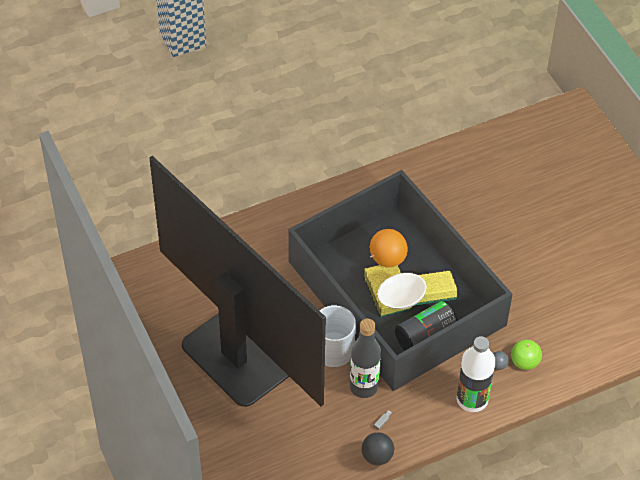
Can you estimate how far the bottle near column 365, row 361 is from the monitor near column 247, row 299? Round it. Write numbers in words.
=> twenty-seven centimetres
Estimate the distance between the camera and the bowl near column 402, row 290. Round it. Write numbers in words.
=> three hundred fifty-two centimetres
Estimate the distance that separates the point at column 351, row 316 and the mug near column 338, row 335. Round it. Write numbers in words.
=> ten centimetres
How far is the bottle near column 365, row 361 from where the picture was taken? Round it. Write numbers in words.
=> three hundred thirty-four centimetres
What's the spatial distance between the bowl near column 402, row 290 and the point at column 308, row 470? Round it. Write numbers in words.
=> forty-four centimetres
